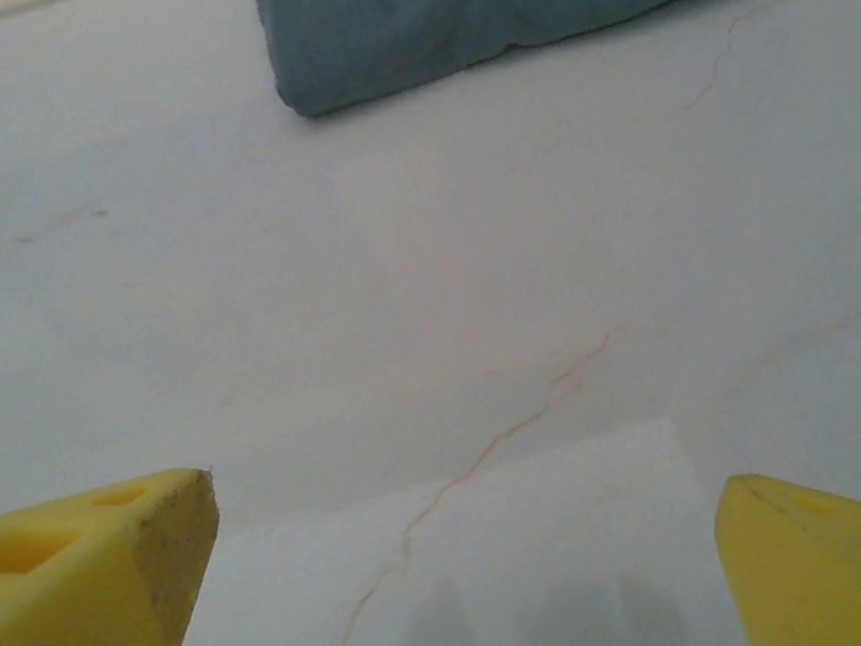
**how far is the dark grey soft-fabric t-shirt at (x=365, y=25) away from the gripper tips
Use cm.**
25.3

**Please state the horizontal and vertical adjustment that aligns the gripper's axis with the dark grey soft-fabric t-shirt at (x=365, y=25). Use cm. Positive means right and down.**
[-4.9, -6.6]

